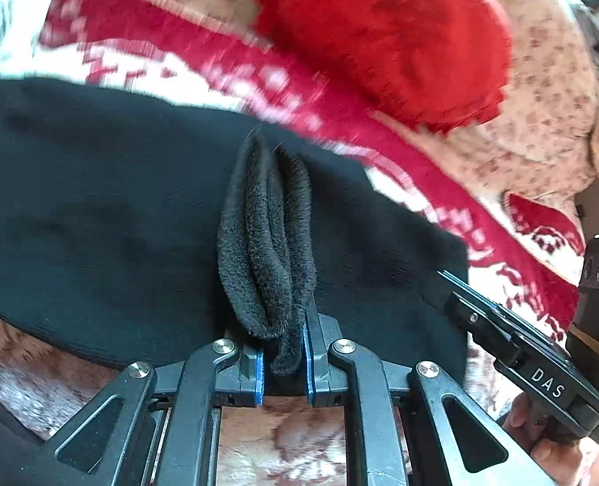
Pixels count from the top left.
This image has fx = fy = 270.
Q: I need the actual distance from the surface at (x=185, y=322) to the surface at (x=50, y=213), not the on-screen one. Use m. Tell me briefly.
A: Close to 0.085 m.
Q: Can you tell how far the surface at (x=185, y=322) is from the camera, in m? Tell me briefly.
A: 0.110 m from the camera.
Q: Which object lies further away from the lens, the surface at (x=50, y=213) or the surface at (x=320, y=10)? Tell me briefly.
A: The surface at (x=320, y=10), I'd say.
Q: Give the depth of the surface at (x=97, y=346) relative to the camera. Use m. Tell me briefly.
A: That's 0.087 m.
Q: Could you estimate how far the surface at (x=324, y=387) is from the camera, in m? Tell me briefly.
A: Depth: 0.067 m.
Q: For the surface at (x=328, y=404) and the surface at (x=293, y=439), which is farther from the camera? Tell me briefly.
A: Probably the surface at (x=293, y=439).
Q: Give an estimate of the distance between the surface at (x=320, y=10) and the surface at (x=293, y=439). Use m. Tell me briefly.
A: I get 0.411 m.
